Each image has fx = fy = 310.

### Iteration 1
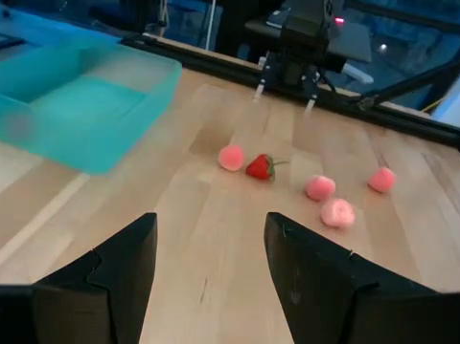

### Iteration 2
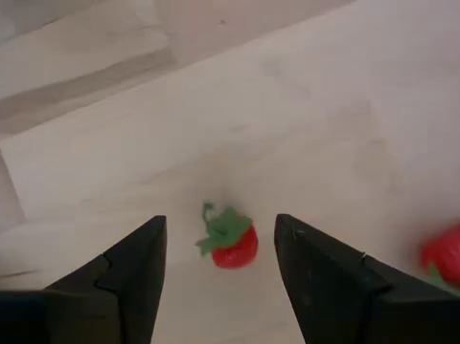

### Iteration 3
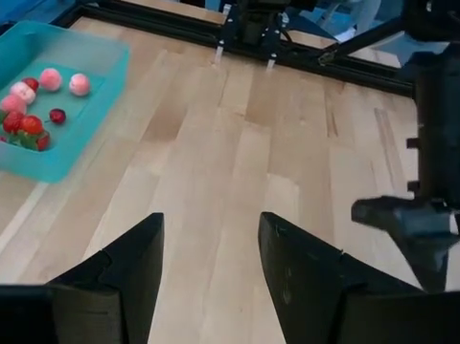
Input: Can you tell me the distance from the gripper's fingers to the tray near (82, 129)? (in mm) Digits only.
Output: 332
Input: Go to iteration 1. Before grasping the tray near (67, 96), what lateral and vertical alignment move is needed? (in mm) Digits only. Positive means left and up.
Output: 192, 9
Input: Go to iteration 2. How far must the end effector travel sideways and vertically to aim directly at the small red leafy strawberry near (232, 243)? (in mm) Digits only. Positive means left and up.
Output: -13, -26
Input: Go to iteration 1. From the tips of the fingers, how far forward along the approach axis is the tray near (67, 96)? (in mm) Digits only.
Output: 391
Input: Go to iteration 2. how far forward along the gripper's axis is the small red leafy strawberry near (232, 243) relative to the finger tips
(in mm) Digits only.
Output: 33
